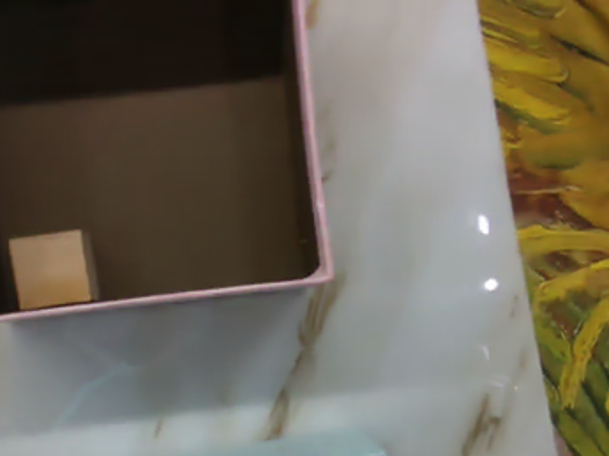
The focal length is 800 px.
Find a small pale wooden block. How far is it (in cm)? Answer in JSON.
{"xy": [52, 257], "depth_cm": 34.0}
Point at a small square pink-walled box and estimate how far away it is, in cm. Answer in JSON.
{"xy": [126, 105], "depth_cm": 36.9}
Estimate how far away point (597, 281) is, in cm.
38.0
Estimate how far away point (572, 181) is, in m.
0.380
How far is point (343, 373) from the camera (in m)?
0.375
